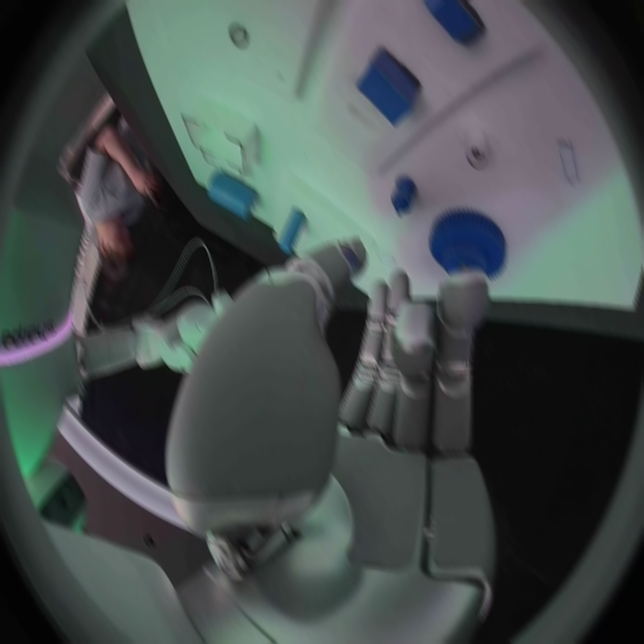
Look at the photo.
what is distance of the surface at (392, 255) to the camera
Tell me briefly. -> About 20.4cm from the camera.
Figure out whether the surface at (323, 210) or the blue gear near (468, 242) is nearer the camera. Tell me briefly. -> The nearer one is the blue gear near (468, 242).
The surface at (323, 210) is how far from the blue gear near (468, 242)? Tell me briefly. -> Just about 14.2cm.
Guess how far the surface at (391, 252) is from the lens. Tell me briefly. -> 20.1cm, roughly.
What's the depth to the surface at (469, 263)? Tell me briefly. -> Close to 11.1cm.
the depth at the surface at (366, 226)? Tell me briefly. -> The depth is 18.4cm.
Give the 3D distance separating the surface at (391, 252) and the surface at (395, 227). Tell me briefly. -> I get 4.0cm.
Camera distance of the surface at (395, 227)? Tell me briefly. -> I'd say 16.3cm.
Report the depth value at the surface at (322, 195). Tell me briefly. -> About 17.4cm from the camera.
